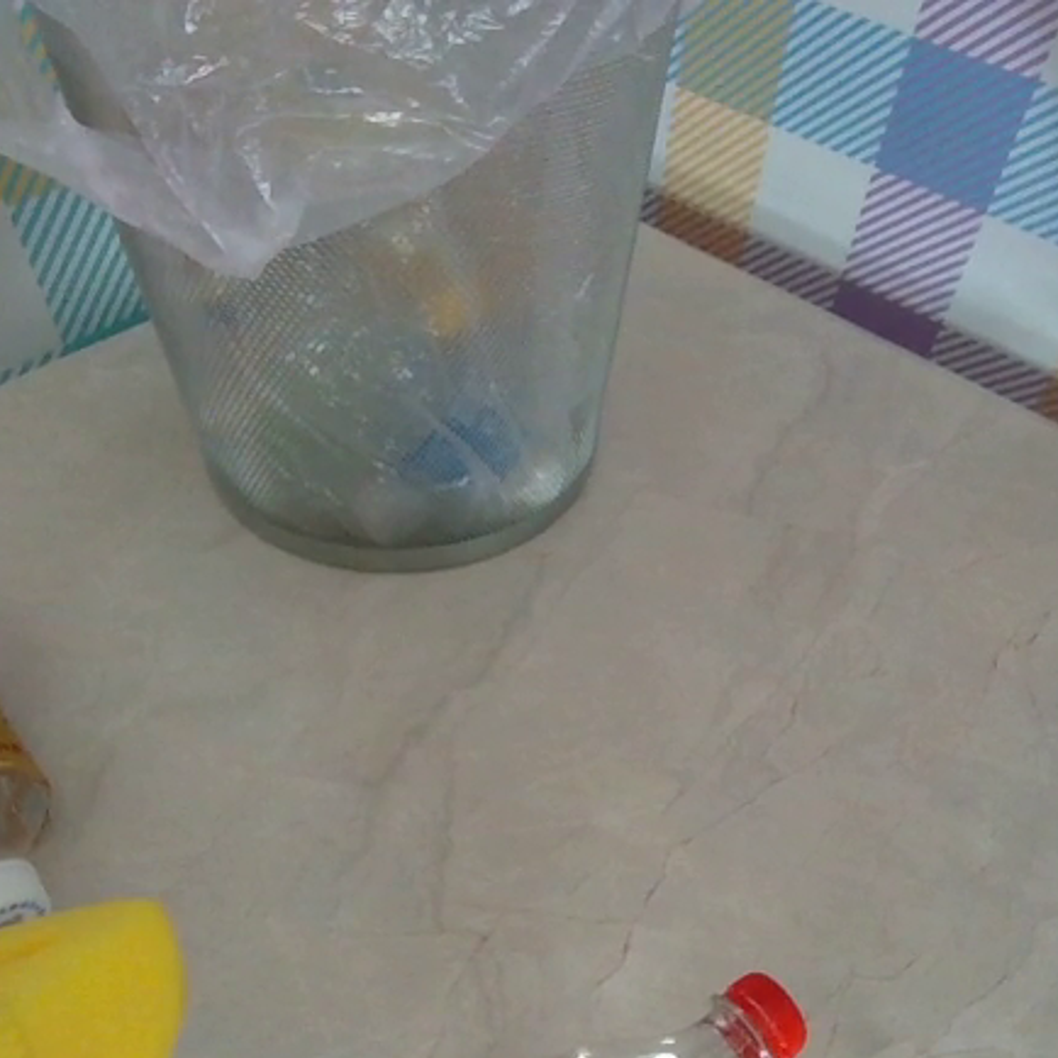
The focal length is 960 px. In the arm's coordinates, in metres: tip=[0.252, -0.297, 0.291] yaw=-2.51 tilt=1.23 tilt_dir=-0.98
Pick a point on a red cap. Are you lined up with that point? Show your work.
Red cap: pixel (754, 993)
Spot straight below the gripper: below the image
Offset right in the image ~ 0.061 m
Offset up in the image ~ 0.085 m
Image right, in the arm's axes = (cos(yaw), sin(yaw)) = (cos(-2.51), sin(-2.51)) = (-0.807, -0.590)
Image up, in the arm's axes = (-sin(yaw), cos(yaw)) = (0.590, -0.807)
Move = offset right * image right + offset up * image up = 0.061 * (-0.807, -0.590) + 0.085 * (0.590, -0.807) = (0.001, -0.105) m
New position = tip + move = (0.252, -0.297) + (0.001, -0.105) = (0.253, -0.402) m
Length of the move = sqrt(0.001**2 + (-0.105)**2) = 0.105 m
Lined up (within 0.02 m)? 0.105 >= 0.02, so no
